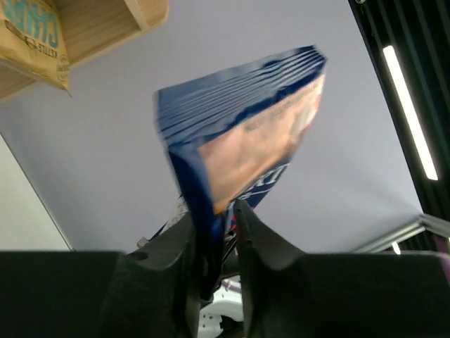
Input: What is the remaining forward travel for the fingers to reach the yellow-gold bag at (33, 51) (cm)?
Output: ~32.3 cm
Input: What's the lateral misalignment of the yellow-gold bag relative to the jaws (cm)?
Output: Left 29.3 cm
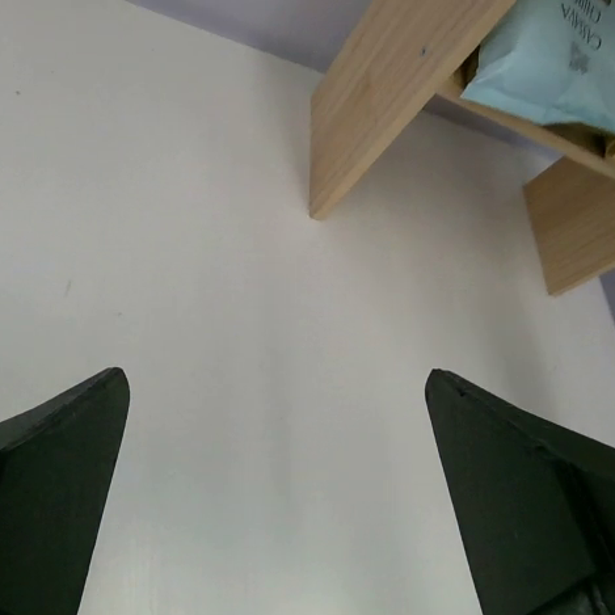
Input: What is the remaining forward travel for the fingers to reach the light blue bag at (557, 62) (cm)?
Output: ~33.4 cm
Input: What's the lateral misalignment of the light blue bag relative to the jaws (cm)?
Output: Right 21.3 cm
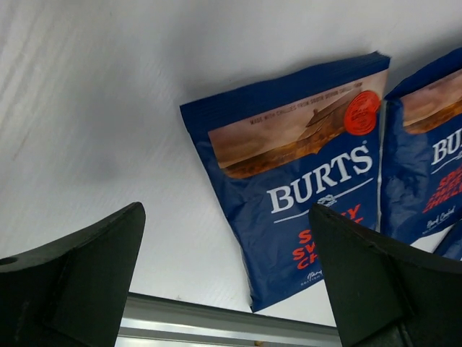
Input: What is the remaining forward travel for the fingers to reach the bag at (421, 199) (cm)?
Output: ~6.0 cm
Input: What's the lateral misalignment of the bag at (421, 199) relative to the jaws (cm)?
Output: Right 16.5 cm
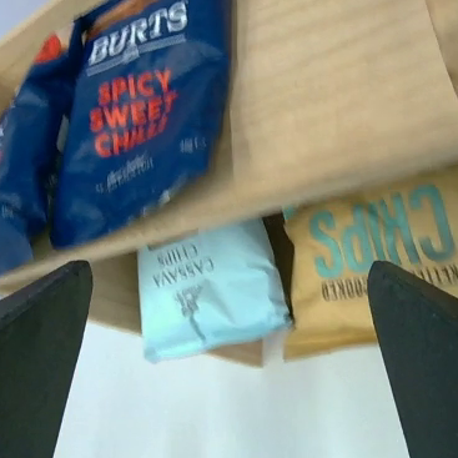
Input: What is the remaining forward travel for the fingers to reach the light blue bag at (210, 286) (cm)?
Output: ~15.1 cm
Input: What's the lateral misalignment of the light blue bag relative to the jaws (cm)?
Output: Left 1.9 cm
